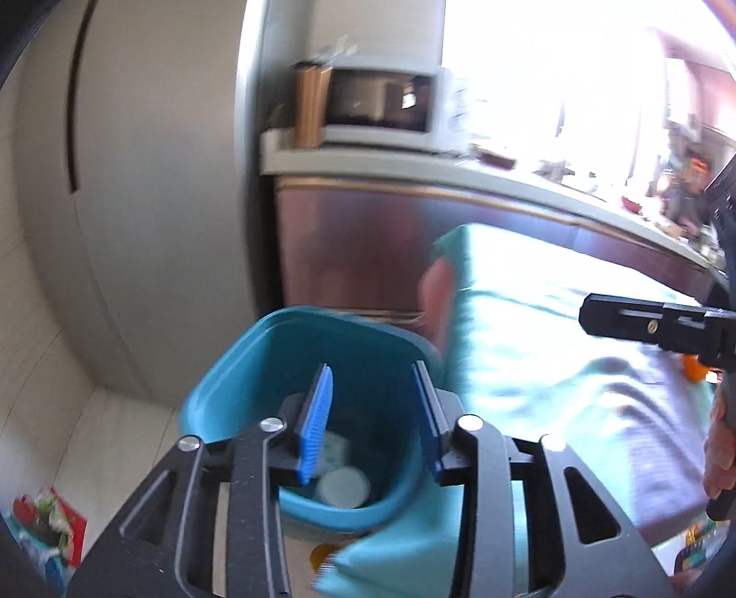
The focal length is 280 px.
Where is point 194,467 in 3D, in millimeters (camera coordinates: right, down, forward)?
(-46, 44, 54)

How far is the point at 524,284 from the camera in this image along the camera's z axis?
274mm

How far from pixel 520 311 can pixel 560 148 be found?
3.591 feet

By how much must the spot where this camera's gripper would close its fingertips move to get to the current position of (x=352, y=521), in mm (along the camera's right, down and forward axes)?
(-9, 78, -20)

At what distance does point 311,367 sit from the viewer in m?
0.30

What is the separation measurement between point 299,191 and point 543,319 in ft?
1.53

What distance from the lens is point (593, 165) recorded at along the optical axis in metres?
1.00

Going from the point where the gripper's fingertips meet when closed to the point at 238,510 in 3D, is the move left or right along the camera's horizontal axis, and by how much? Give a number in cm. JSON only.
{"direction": "left", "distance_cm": 2.8}

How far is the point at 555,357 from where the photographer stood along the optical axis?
0.18 metres

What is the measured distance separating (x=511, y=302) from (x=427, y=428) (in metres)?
0.20

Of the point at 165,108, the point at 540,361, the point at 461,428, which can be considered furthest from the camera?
the point at 165,108

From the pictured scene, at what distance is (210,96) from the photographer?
1.014 ft

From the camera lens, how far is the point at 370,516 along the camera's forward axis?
11.4 cm

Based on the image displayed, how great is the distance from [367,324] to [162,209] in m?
0.45

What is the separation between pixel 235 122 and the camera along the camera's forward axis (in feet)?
1.13

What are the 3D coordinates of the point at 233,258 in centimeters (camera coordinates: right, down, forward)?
(-25.1, -7.3, 47.9)

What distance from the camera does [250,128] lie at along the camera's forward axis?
0.41 metres

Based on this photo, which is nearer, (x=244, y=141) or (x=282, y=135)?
(x=244, y=141)

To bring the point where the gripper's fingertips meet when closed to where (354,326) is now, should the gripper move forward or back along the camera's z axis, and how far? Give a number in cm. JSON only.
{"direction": "forward", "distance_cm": 14.7}

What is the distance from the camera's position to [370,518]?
0.373ft

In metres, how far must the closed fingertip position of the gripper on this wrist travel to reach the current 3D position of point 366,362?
0.16

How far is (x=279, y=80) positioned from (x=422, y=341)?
62.6 cm

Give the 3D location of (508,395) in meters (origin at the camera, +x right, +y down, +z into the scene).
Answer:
(0.087, 0.061, 0.156)

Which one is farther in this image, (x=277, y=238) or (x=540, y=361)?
(x=277, y=238)

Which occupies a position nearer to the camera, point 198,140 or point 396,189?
point 198,140

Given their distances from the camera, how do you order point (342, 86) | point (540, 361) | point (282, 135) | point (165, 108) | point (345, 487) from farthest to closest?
1. point (342, 86)
2. point (282, 135)
3. point (165, 108)
4. point (345, 487)
5. point (540, 361)

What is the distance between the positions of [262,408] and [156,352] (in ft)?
1.88
